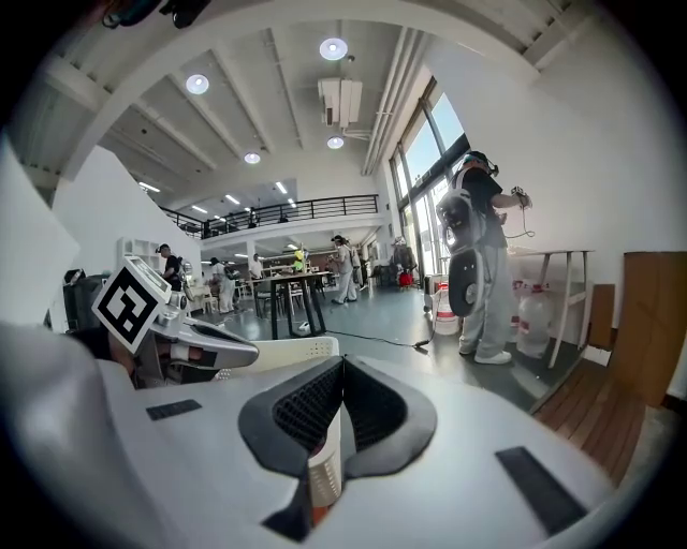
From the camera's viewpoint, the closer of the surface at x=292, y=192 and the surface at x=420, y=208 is the surface at x=420, y=208.
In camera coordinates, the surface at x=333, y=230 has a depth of eighteen feet.
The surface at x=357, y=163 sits seventeen feet from the camera.
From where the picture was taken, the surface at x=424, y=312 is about seven feet away.
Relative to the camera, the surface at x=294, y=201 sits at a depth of twenty feet.
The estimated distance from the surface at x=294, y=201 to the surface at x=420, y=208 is fifteen feet.
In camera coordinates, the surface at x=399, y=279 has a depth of thirteen feet.
